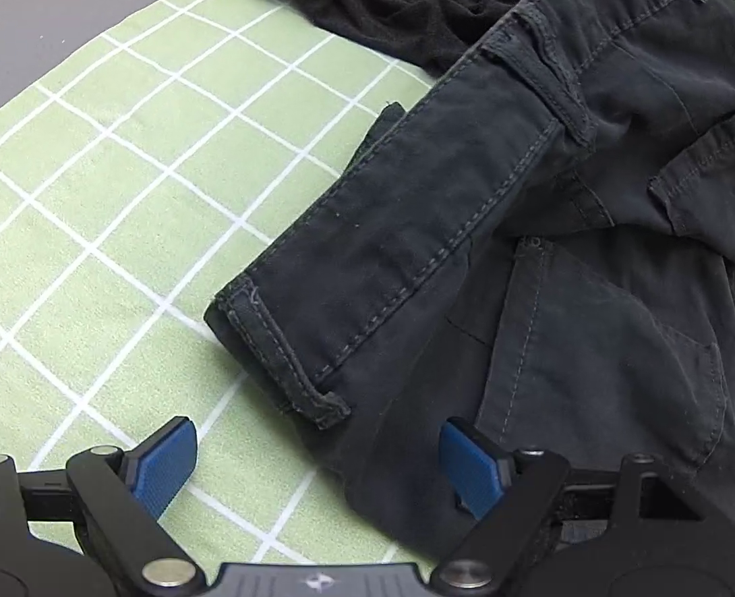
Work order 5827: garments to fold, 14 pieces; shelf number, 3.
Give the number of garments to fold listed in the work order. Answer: 14 pieces
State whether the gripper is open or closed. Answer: It is open.
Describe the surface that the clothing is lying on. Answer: A light green cloth with a white grid
The spot at (115, 539) or the spot at (471, 354), which one's closer? Answer: The spot at (115, 539).
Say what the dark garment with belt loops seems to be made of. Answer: It seems to be made of a sturdy woven fabric, such as cotton twill or denim.
Find the depth of the green checked cloth located at (48, 235). A rough figure will do. Don't use digits. Answer: Six inches.
How far does the camera sit from the spot at (252, 278)? A rough figure will do. Don't use digits. Answer: Five inches.
How far off is the spot at (584, 151) from whoever took this picture? A rough figure will do. Don't use digits. Answer: Seven inches.
